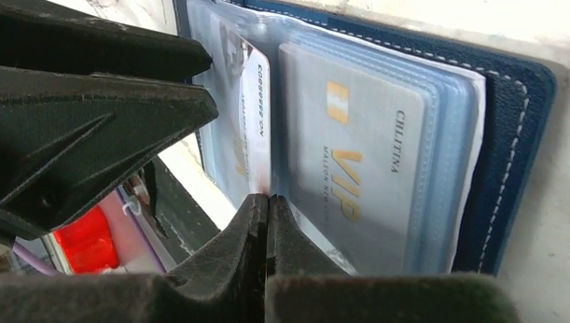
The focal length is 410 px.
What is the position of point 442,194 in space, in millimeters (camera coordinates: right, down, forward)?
(38, 8, 99)

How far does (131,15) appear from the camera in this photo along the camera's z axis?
238 millimetres

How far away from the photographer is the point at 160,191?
34.3cm

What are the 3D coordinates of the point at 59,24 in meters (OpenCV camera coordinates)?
(-0.083, -0.050, 0.145)

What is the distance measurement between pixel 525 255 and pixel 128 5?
0.234 meters

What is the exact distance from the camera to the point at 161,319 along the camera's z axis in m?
0.035

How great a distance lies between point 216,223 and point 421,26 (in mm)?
198

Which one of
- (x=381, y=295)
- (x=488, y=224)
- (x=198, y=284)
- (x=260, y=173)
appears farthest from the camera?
(x=260, y=173)

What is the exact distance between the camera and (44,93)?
0.121 metres

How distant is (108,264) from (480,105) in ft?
2.524

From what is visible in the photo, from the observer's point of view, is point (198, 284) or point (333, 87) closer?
point (198, 284)

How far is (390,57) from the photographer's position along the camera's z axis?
100 mm

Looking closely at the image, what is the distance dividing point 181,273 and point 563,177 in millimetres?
80

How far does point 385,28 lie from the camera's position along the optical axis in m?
0.100

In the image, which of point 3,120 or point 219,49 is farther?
point 219,49

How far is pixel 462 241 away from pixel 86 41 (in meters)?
0.145

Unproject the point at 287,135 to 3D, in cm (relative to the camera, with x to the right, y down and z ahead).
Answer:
(0.1, -0.9, 14.2)

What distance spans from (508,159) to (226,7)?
0.358 feet

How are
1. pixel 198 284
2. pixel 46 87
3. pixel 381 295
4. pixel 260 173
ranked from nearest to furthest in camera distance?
pixel 381 295
pixel 198 284
pixel 46 87
pixel 260 173

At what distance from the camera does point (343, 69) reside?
0.363 ft

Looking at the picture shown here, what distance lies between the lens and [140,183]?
0.366m

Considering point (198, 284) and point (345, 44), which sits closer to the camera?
point (198, 284)

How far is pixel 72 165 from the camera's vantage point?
0.147 m
